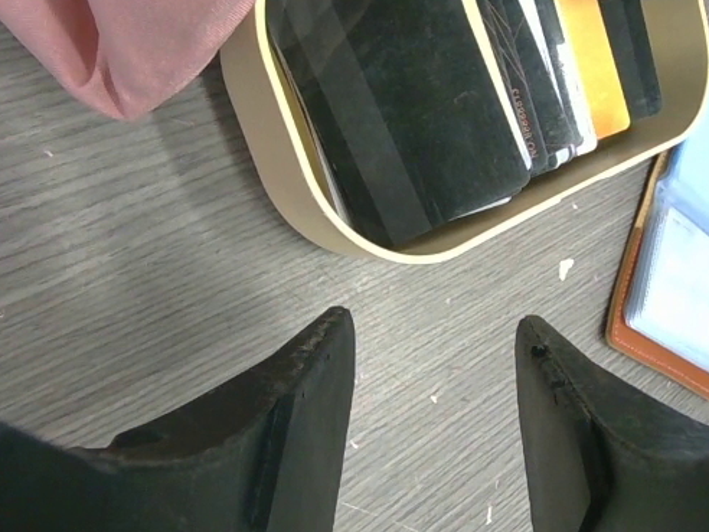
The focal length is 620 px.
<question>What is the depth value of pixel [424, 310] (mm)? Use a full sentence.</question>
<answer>The estimated depth of pixel [424, 310] from the camera is 228 mm.</answer>
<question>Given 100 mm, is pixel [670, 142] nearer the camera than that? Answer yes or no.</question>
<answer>no</answer>
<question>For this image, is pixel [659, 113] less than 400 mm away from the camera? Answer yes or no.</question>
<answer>yes</answer>
